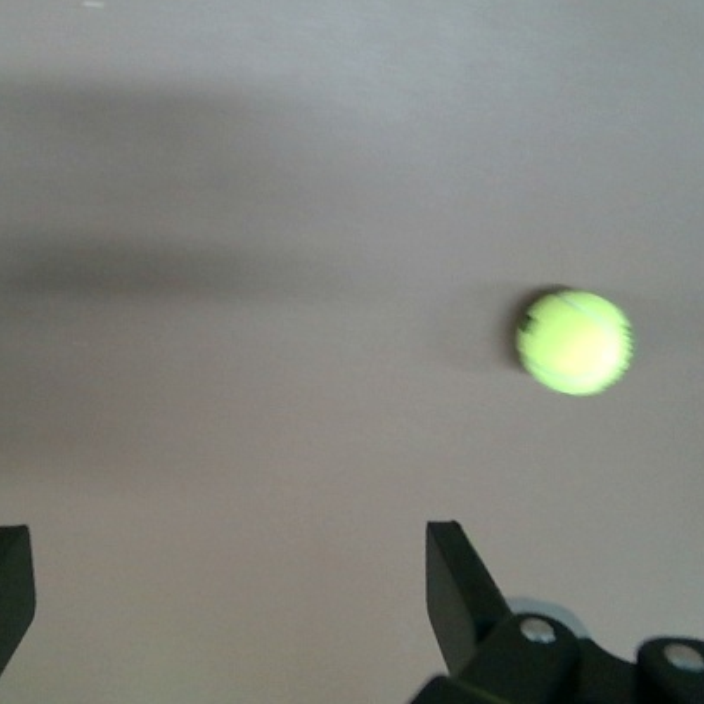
Quick one: is the fuzzy yellow-green tennis ball at (575,336) under 1.8 in wide?
No.
Looking at this photo, what's the depth of the fuzzy yellow-green tennis ball at (575,336)? Give it in inches. Round it.
17 in.
